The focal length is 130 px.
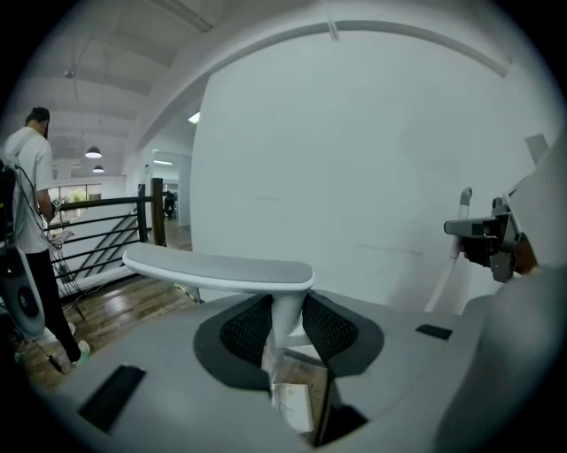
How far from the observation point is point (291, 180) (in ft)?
1.82

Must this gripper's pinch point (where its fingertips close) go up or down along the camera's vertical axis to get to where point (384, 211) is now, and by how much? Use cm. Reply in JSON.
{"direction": "up", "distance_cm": 10.0}

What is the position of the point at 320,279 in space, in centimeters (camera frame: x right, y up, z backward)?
(15.6, -24.3, -55.9)

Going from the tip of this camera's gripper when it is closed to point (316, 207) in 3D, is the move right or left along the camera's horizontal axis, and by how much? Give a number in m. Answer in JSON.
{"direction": "right", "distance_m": 0.119}

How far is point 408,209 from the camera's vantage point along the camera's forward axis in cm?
38.5

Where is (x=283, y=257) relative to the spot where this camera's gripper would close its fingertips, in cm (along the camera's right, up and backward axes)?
(-1.4, -10.0, -50.9)

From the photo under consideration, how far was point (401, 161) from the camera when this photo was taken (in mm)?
371

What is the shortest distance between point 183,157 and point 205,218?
430.2cm

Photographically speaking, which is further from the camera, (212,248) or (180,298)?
(180,298)

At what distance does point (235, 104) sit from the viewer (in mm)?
618

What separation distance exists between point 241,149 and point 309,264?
0.67 metres

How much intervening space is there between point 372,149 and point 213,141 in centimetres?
87.5

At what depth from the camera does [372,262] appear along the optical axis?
462 mm

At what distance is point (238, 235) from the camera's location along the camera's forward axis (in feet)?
2.35

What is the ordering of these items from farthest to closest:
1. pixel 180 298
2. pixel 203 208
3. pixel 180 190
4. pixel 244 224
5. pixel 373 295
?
pixel 180 190 > pixel 180 298 > pixel 203 208 > pixel 244 224 > pixel 373 295

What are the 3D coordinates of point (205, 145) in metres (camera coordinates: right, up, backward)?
(-0.544, 0.540, -0.752)

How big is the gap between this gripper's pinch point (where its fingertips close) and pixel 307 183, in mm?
481

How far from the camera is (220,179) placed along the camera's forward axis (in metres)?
0.72

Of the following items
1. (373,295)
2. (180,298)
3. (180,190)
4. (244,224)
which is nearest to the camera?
(373,295)

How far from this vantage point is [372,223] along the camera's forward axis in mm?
448

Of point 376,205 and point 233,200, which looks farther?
point 233,200

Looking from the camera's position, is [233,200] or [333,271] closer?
[333,271]

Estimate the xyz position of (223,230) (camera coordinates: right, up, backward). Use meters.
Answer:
(-0.369, -0.035, -0.761)

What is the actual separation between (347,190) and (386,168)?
0.560 feet

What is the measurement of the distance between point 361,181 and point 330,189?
12.4 centimetres

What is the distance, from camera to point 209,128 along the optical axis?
2.371 feet

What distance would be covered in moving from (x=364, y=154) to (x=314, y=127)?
0.23 metres
